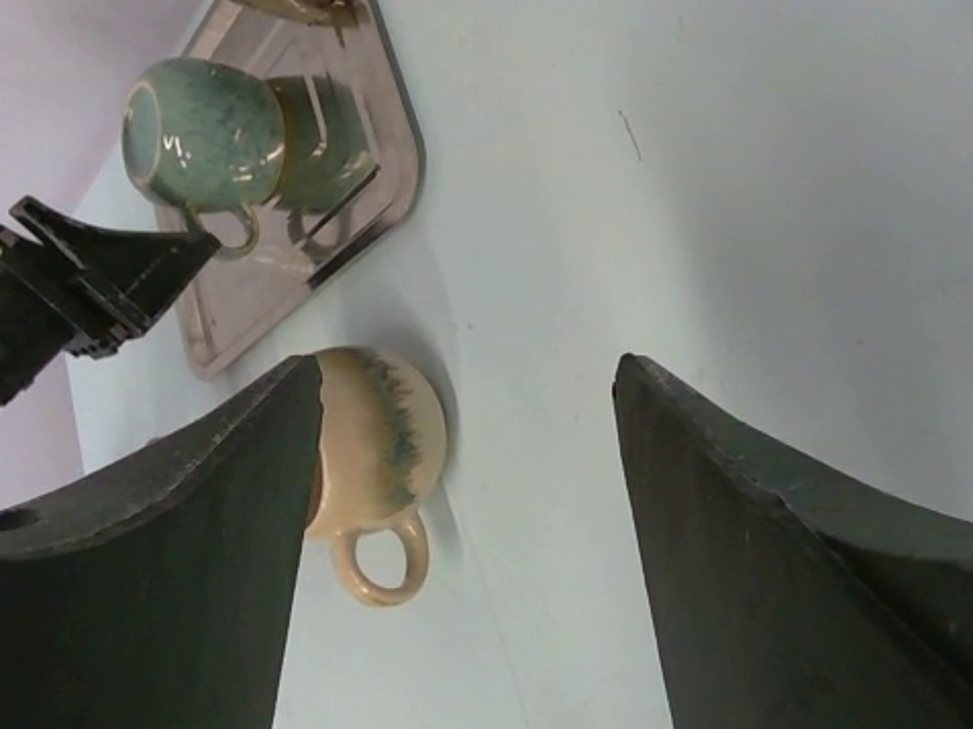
Is less or more of the green mug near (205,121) found on the photo's left half than on its right half?
more
If air were blown at the green mug from the photo's middle outward, which way would the green mug be pushed, right or left?
left
